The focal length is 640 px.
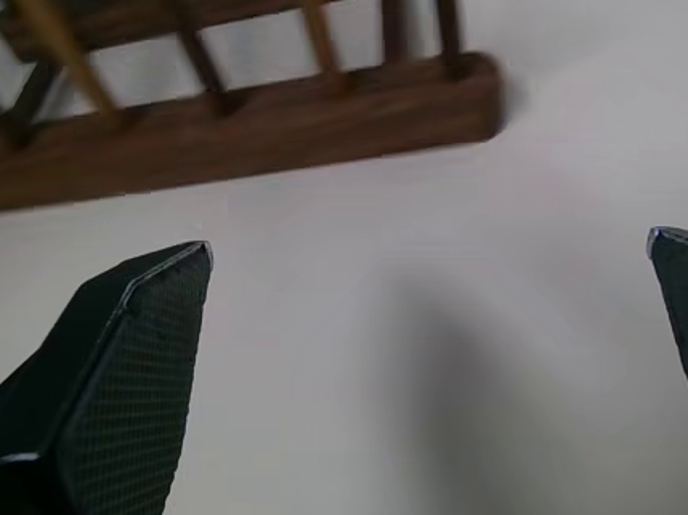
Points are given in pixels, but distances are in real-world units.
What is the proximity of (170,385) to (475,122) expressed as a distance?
0.456ft

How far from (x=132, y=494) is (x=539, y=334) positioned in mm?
112

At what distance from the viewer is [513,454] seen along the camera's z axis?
0.144 metres

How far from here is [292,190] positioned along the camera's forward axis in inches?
8.41

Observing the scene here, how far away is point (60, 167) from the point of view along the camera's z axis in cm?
22.1

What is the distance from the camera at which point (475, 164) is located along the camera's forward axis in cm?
19.6

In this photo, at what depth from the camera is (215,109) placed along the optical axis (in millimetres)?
206

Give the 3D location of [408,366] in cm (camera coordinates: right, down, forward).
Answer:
(1.7, 2.8, 16.4)

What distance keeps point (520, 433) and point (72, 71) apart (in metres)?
0.168

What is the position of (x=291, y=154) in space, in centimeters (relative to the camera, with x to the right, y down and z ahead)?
(-1.7, -3.4, 21.1)

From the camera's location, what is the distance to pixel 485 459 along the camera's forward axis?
5.75 inches

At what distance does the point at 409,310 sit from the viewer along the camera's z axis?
0.172 meters

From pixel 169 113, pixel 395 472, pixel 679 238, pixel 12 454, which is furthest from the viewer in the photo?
pixel 169 113

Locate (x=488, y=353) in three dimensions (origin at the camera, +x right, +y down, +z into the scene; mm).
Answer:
(36, 24, 160)

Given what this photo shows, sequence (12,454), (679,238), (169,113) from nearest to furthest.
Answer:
(12,454), (679,238), (169,113)

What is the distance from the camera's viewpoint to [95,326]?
6.9cm

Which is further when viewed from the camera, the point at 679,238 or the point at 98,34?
the point at 98,34

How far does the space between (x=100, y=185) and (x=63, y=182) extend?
1.3 cm

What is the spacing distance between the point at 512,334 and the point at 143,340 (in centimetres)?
10.8

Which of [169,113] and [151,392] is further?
[169,113]

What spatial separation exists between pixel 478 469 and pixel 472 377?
0.022 metres

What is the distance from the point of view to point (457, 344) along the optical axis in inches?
6.44
